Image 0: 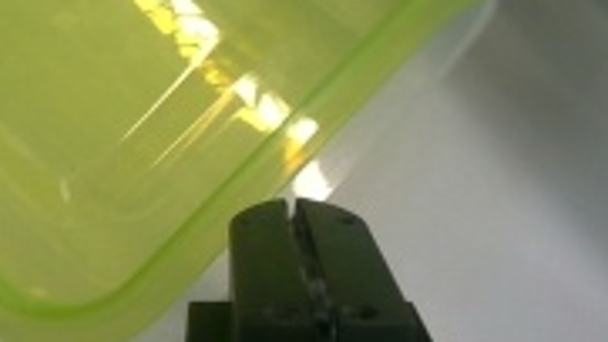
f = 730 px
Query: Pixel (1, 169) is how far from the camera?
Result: The camera is 159mm from pixel (1, 169).
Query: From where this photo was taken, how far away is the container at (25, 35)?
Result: Around 168mm.
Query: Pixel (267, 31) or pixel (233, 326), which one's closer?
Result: Pixel (233, 326) sits closer.
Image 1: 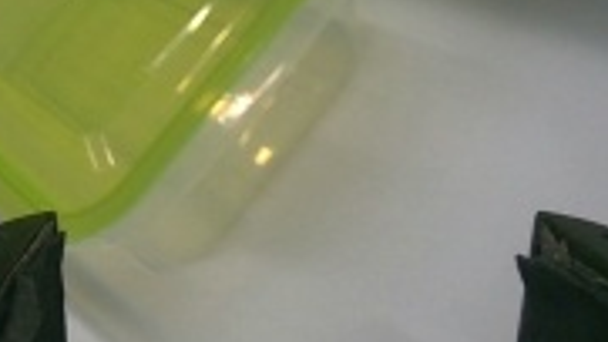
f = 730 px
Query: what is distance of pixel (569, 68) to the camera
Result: Close to 184mm.
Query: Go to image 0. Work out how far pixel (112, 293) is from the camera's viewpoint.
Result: That's 149mm.
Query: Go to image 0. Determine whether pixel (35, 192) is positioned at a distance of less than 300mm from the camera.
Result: yes
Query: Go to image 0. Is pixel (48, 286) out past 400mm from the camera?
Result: no
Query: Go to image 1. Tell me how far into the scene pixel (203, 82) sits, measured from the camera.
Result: About 155mm from the camera.
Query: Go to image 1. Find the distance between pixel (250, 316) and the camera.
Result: 181mm from the camera.
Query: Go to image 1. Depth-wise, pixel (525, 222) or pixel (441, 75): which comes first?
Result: Pixel (525, 222).
